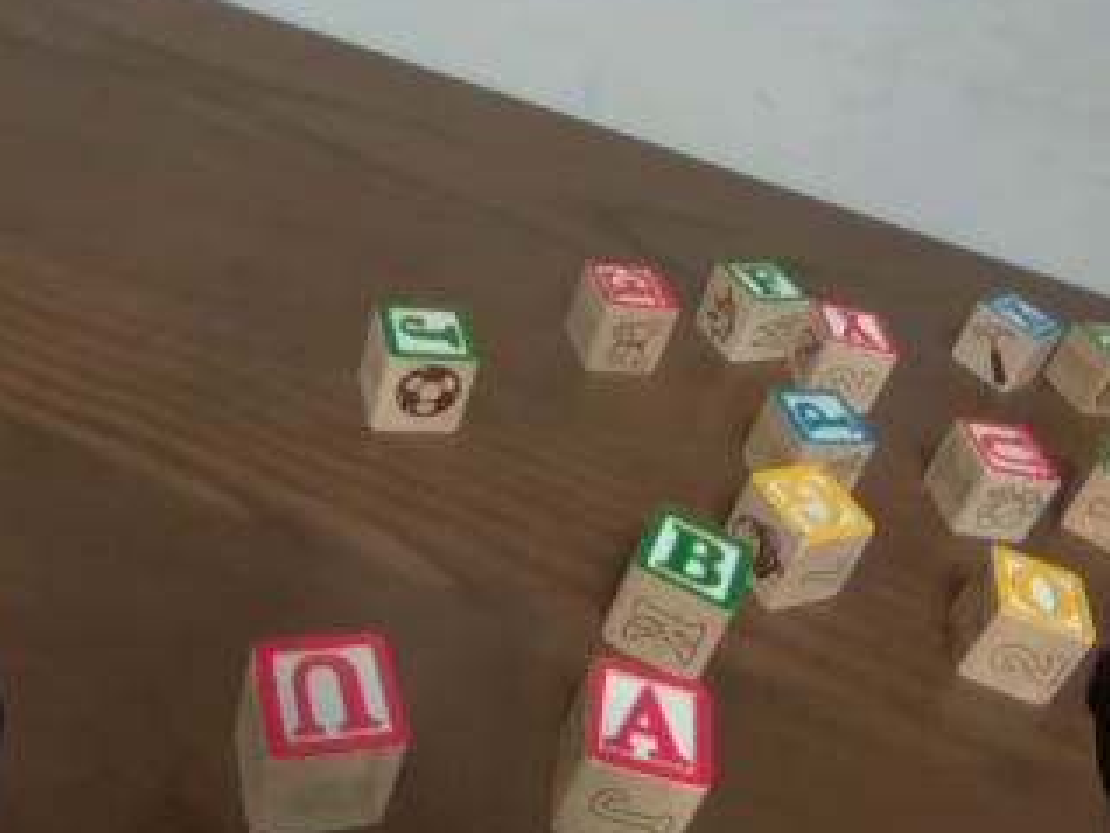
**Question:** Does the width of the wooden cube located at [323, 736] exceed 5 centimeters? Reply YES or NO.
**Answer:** NO

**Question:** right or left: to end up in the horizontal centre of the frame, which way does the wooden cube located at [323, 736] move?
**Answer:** right

